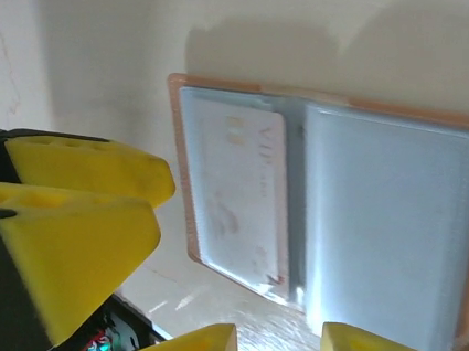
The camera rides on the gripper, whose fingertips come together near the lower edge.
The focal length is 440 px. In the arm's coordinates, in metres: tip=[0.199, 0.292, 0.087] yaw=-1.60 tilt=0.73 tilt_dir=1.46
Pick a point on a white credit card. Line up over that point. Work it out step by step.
White credit card: at (235, 145)
Going straight down, the gripper lands at: (417, 233)
Gap right in the image ≈ -0.082 m
Gap up in the image ≈ 0.013 m
Image right, in the arm's axes = (cos(yaw), sin(yaw)) = (cos(-1.60), sin(-1.60)) = (-0.029, -1.000)
Image up, in the arm's axes = (-sin(yaw), cos(yaw)) = (1.000, -0.029)
Move = gap right * image right + gap up * image up = -0.082 * (-0.029, -1.000) + 0.013 * (1.000, -0.029) = (0.015, 0.082) m
New position = tip + move = (0.199, 0.292) + (0.015, 0.082) = (0.214, 0.374) m
Length of the move = sqrt(0.015^2 + 0.082^2) = 0.083 m
Already lined up (within 0.02 m)? 0.083 >= 0.02, so no
